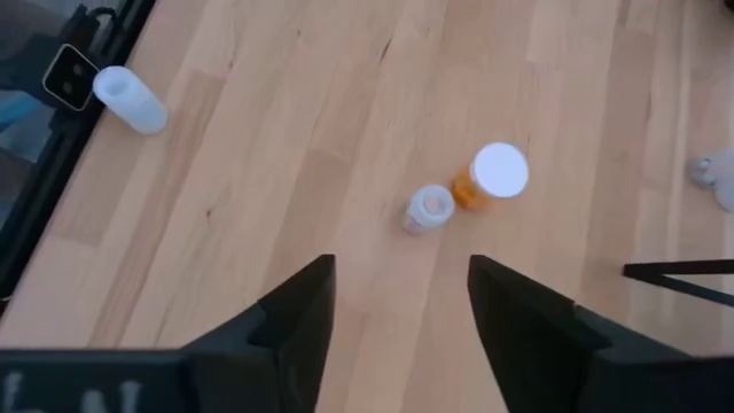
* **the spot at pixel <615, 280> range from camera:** 14in
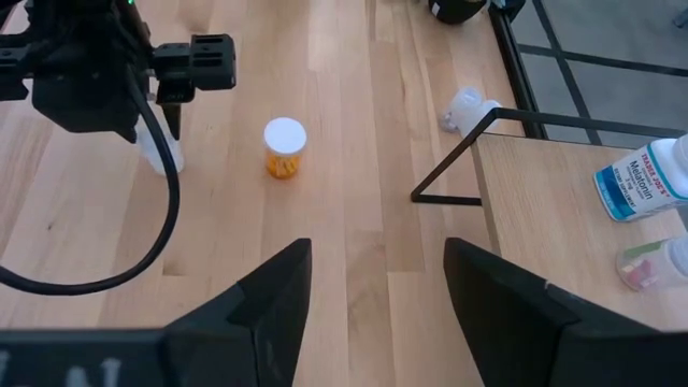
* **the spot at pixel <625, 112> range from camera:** 80in
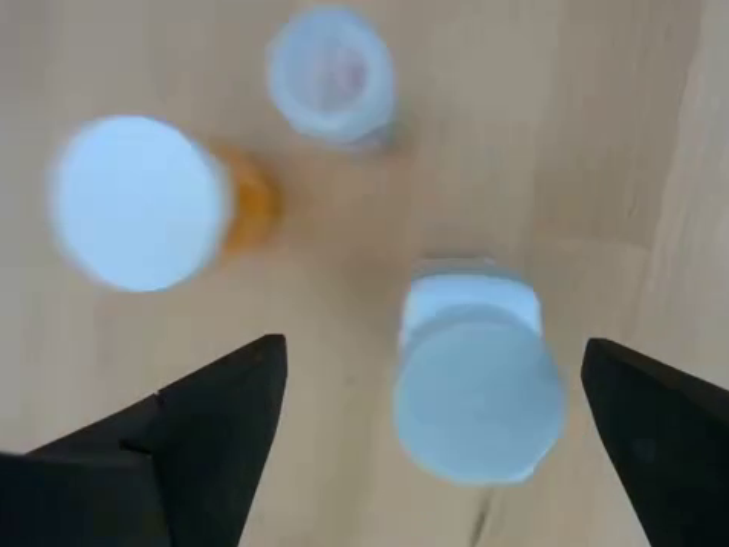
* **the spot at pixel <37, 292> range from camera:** 8in
